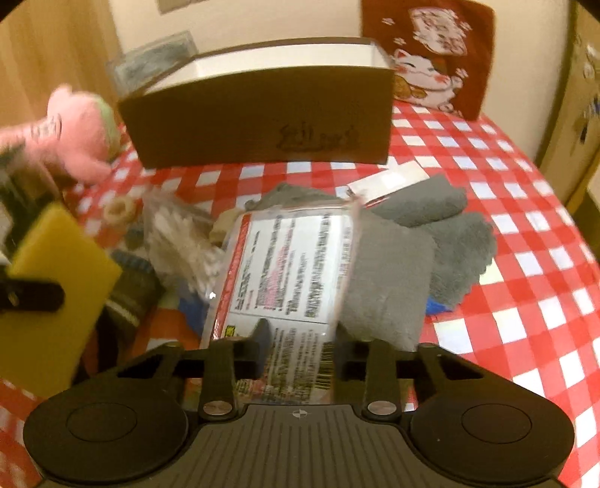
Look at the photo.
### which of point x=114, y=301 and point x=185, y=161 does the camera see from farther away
Point x=185, y=161.

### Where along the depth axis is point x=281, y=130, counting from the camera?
Approx. 11.2 inches.

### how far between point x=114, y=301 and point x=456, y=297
Approx. 10.6 inches.

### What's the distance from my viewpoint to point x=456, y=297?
Approx. 7.4 inches.

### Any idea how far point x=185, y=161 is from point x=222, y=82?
Approx. 5.2 inches.

